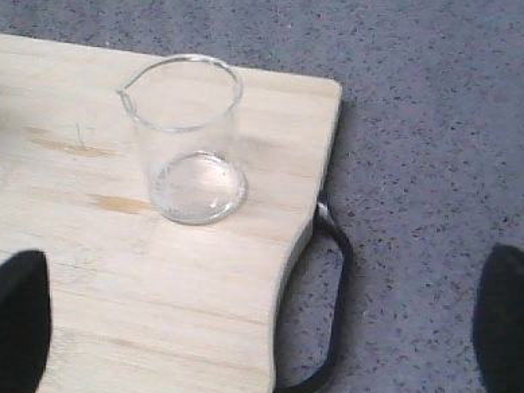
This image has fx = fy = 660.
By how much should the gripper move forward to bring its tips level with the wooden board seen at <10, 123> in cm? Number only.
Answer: 22.7
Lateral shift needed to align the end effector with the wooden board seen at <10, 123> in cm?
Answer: left 13.6
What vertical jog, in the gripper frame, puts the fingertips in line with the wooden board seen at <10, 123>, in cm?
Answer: down 5.5
